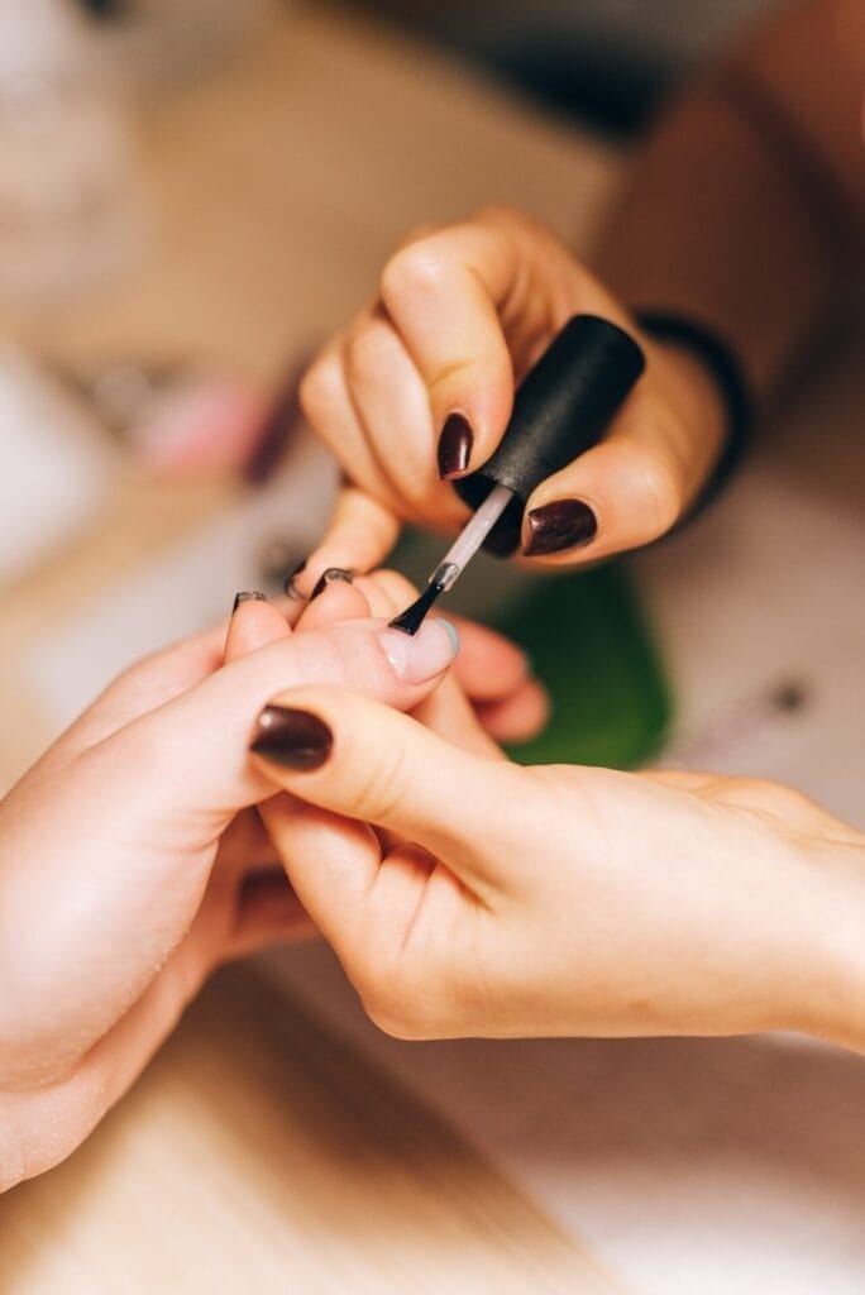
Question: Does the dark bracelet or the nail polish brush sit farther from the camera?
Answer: The dark bracelet

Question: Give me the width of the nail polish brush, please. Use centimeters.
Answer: 1.3 cm

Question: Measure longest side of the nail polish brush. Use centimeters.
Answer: 6.5 cm

